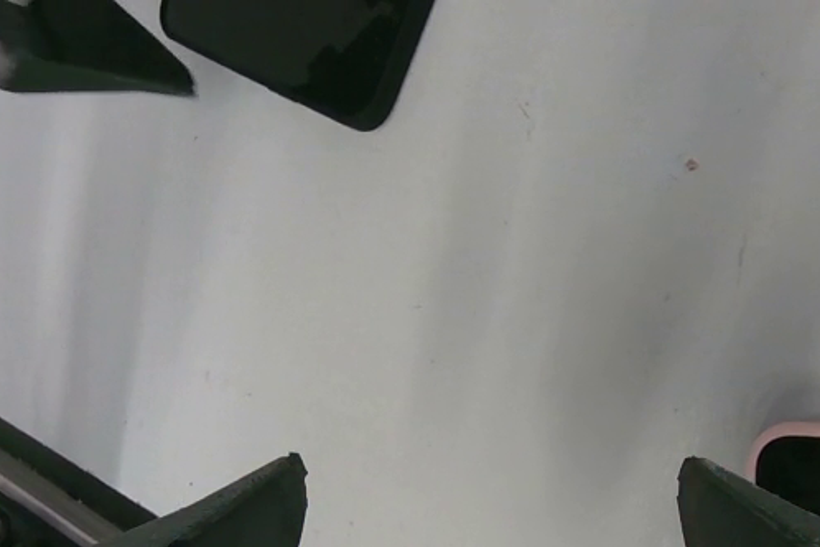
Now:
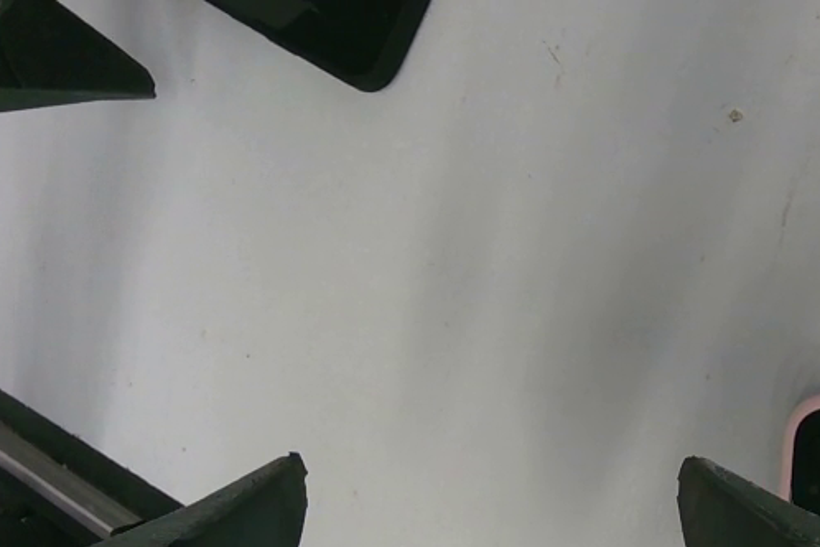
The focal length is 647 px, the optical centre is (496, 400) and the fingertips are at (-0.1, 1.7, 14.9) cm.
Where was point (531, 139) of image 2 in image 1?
[510, 182]
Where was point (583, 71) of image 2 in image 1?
[552, 124]
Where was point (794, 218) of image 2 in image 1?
[749, 258]
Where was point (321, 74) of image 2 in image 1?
[318, 117]
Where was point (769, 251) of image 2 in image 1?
[728, 288]
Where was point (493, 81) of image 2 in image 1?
[474, 126]
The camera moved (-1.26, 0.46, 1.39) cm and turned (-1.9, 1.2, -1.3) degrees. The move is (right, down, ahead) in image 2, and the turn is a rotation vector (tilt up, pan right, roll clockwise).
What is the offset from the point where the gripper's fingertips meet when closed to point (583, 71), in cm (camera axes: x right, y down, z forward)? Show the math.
In image 1: (552, 124)
Lens distortion: small
With the camera's turn undone = (552, 124) rotated by (1.9, -1.2, 1.3) degrees = (546, 100)
Shift in x = 546 - 583 = -37 px
Pixels from centre = 546 - 496 = 50 px
Depth = (focal length * move right - pixels from centre * move ahead) / shift = (647 * (-1.26) - 50 * 1.39) / (-37) = (-815.22 - 69.5) / (-37) = -884.72 / (-37) = 23.9 cm
Right of the camera ≈ 3.3 cm
Down from the camera ≈ -12.3 cm
From the fingertips = (right, down, depth) - fingertips = (3.3, -12.3, 23.9) - (-0.1, 1.7, 14.9) = (3.4, -14.0, 9.0) cm
Between the fingers? no
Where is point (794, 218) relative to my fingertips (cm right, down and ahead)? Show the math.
In image 1: (749, 258)
Lens distortion: small
With the camera's turn undone = (749, 258) rotated by (1.9, -1.2, 1.3) degrees = (739, 242)
Shift in x = 739 - 794 = -55 px
Pixels from centre = 739 - 496 = 243 px
Depth = (focal length * move right - pixels from centre * move ahead) / shift = (647 * (-1.26) - 243 * 1.39) / (-55) = (-815.22 - 337.77) / (-55) = -1152.99 / (-55) = 21.0 cm
Right of the camera = (x - centre x) * depth / focal length = (794 - 496) * 21.0 / 647 = 9.7 cm
Down from the camera = (y - centre y) * depth / focal length = (218 - 400) * 21.0 / 647 = -5.9 cm
From the fingertips = (right, down, depth) - fingertips = (9.7, -5.9, 21.0) - (-0.1, 1.7, 14.9) = (9.8, -7.6, 6.1) cm
Between the fingers? no
